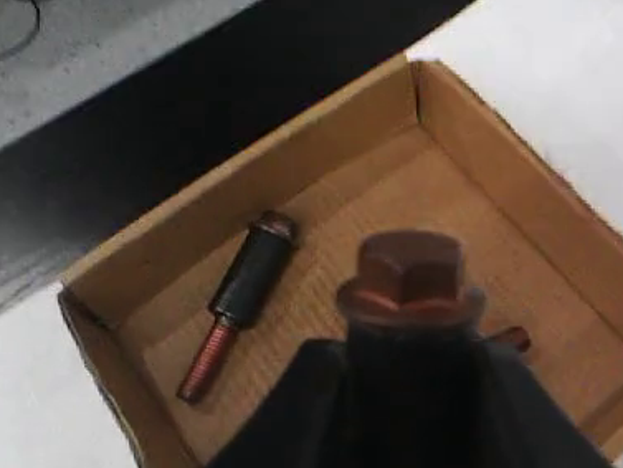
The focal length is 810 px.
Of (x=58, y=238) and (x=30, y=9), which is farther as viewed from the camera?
(x=30, y=9)

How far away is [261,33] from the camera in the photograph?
37.9cm

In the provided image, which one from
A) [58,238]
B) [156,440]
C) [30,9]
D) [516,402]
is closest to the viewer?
[516,402]

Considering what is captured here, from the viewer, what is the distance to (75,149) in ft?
1.180

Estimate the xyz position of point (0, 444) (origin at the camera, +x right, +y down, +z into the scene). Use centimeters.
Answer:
(-10.7, 7.2, 30.5)

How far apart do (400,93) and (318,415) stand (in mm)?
247

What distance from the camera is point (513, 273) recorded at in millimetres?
313

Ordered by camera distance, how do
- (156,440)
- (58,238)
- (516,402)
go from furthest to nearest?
(58,238)
(156,440)
(516,402)

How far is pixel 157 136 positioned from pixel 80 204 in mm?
43

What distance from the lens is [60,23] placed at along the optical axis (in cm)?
137.1

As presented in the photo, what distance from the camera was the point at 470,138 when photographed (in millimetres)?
318

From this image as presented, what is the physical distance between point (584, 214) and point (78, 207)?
20.2 cm

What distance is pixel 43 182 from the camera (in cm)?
35.4

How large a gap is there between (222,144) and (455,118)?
0.334 ft

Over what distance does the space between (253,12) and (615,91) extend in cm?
17.1

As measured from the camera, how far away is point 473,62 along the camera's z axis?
359 millimetres

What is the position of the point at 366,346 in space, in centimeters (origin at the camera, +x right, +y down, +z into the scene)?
(0.7, 1.4, 10.5)

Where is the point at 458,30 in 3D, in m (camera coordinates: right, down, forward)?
(0.068, -0.094, 0.367)

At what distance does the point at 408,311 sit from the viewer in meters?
0.103

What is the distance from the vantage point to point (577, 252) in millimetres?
295

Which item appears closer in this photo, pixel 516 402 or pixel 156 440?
pixel 516 402

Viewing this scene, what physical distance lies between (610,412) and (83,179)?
22.7cm

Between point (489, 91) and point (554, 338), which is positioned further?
point (489, 91)
